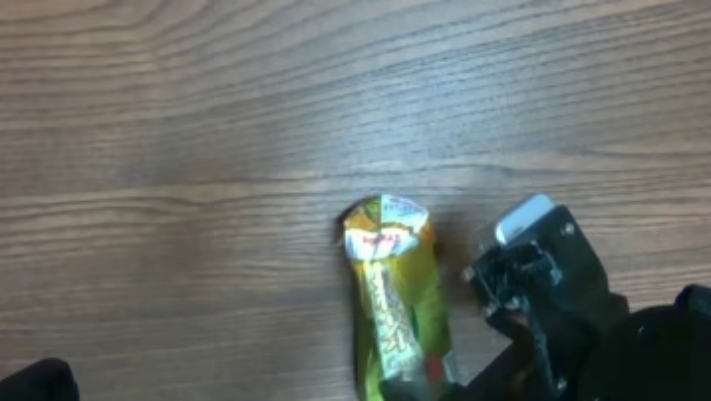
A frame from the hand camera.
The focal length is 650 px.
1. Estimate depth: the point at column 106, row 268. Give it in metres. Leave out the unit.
0.397
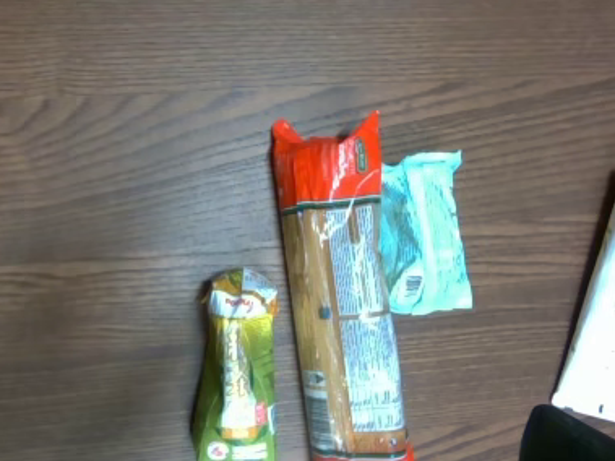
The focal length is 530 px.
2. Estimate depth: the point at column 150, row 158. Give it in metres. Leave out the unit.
0.392
